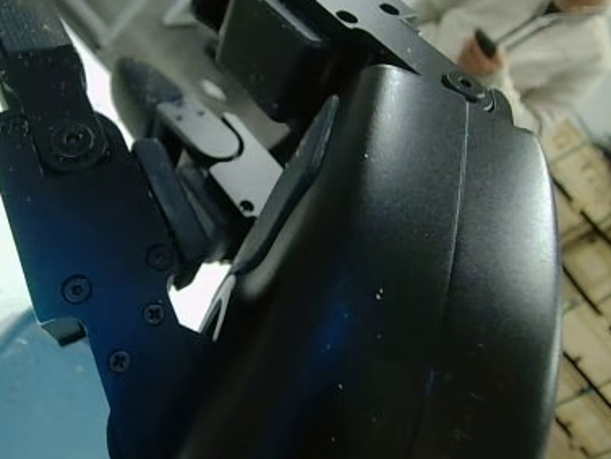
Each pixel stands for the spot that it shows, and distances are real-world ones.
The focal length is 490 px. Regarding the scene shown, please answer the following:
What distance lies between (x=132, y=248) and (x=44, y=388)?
0.764ft

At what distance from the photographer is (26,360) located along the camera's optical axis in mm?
254

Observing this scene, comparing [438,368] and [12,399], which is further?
[12,399]

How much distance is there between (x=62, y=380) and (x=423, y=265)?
0.871 ft

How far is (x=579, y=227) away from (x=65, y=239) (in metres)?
3.209

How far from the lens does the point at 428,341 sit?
61mm

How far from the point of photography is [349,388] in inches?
2.22

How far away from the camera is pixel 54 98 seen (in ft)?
0.239

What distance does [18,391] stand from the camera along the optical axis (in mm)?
241

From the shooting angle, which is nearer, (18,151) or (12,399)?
(18,151)

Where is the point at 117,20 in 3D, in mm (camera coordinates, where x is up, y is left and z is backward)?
(1186, 1052, -2532)

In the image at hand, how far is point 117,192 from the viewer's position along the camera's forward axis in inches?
2.87

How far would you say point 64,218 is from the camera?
0.069 meters

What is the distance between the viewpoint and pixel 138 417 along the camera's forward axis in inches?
2.62

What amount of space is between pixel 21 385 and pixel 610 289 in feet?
10.515

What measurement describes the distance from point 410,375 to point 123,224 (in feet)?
0.145

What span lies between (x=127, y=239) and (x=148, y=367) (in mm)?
19

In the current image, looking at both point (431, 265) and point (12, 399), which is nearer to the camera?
point (431, 265)

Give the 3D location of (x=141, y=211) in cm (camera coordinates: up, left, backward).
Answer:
(0.3, 2.5, -7.3)

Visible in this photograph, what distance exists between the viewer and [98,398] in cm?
28.0

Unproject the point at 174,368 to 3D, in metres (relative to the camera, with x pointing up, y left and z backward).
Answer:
(-0.020, 0.019, -0.069)
